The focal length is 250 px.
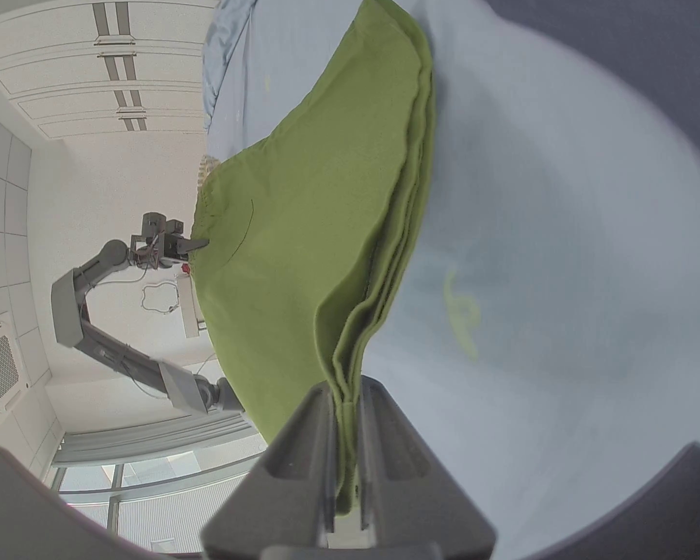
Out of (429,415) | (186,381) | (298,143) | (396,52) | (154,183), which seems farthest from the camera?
(154,183)

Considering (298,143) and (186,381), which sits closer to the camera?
(298,143)

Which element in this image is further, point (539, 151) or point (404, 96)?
point (404, 96)

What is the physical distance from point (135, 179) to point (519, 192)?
3.097m

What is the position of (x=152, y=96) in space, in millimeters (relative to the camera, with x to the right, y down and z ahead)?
(-1428, -1292, 1205)

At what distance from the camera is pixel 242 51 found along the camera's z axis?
1.487 feet

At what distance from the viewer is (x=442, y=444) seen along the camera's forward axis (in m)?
0.164

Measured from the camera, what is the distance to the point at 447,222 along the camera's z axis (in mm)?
138

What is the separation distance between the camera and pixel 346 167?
0.170 m

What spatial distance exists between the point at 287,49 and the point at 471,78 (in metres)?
0.309

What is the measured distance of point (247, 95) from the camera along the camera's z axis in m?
0.427

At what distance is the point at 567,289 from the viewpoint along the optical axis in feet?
0.302

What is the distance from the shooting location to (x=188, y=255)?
439 millimetres

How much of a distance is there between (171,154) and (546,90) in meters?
2.936

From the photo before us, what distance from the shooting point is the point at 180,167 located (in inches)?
84.78

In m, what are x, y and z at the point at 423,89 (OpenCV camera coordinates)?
(0.043, -0.107, 0.117)

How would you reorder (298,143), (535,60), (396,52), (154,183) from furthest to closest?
(154,183), (298,143), (396,52), (535,60)

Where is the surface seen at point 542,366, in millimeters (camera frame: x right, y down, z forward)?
(96, 45, 105)

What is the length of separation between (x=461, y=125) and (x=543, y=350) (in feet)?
0.409

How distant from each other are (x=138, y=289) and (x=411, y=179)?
3831 millimetres

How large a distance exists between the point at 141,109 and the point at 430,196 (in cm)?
238.8

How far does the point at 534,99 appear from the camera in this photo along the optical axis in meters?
0.083

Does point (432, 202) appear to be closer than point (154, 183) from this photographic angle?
Yes
